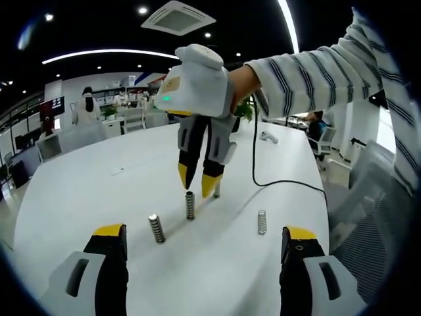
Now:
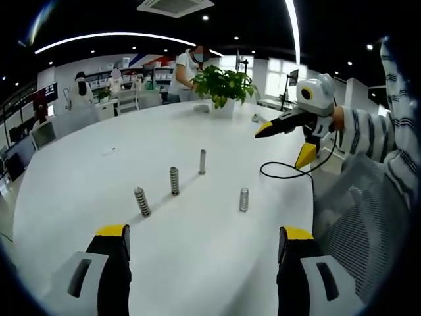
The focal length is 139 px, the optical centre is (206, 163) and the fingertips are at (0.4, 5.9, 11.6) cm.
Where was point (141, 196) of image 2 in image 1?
[156, 223]
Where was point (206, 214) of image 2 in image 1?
[224, 240]
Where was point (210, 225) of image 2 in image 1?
[229, 251]
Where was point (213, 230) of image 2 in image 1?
[232, 255]
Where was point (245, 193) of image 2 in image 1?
[262, 215]
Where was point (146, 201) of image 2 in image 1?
[161, 228]
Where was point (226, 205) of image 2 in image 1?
[244, 229]
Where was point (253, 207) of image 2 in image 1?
[271, 229]
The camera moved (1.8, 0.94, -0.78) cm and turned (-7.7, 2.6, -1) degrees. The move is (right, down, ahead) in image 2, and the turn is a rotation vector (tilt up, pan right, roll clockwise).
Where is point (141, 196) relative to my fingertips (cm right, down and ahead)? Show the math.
Same point in image 1: (156, 223)
Lens distortion: too large to triangulate
Estimated depth ~ 18.4 cm
Right of the camera ~ -9.5 cm
Down from the camera ~ 4.8 cm
From the fingertips = (right, down, depth) - fingertips = (-9.5, 4.8, 18.4) - (0.4, 5.9, 11.6) = (-9.9, -1.1, 6.8) cm
Between the fingers? no
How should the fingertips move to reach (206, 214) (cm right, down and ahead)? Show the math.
Same point in image 1: (224, 240)
Lens distortion: too large to triangulate
Estimated depth ~ 22.4 cm
Right of the camera ~ -0.1 cm
Down from the camera ~ 8.6 cm
From the fingertips = (right, down, depth) - fingertips = (-0.1, 8.6, 22.4) - (0.4, 5.9, 11.6) = (-0.5, 2.7, 10.8) cm
Between the fingers? no
